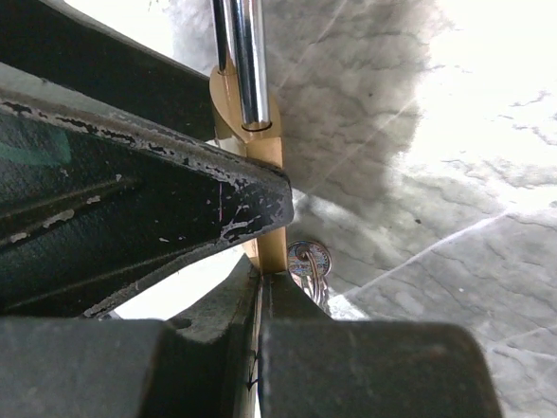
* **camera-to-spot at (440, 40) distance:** 94 mm.
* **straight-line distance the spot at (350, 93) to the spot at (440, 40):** 29 mm.
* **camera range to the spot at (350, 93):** 115 mm.
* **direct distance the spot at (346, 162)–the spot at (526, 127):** 52 mm.
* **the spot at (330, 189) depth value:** 132 mm.
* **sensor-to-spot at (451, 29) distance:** 92 mm.
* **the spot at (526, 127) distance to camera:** 89 mm.
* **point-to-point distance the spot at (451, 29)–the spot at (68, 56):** 108 mm.
